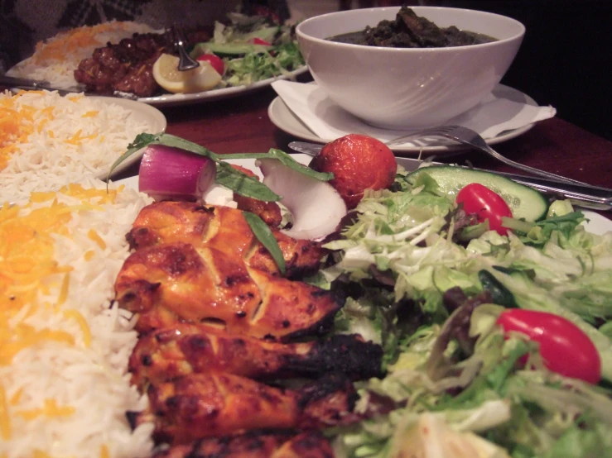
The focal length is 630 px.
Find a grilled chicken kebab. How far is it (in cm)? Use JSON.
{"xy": [234, 336], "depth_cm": 22.5}
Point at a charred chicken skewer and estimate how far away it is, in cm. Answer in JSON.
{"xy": [248, 355], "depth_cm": 22.0}
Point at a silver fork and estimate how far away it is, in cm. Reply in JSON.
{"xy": [479, 145], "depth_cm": 34.3}
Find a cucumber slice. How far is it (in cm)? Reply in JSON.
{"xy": [497, 183], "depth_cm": 29.9}
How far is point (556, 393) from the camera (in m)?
0.198
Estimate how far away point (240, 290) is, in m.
0.235
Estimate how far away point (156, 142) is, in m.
0.283
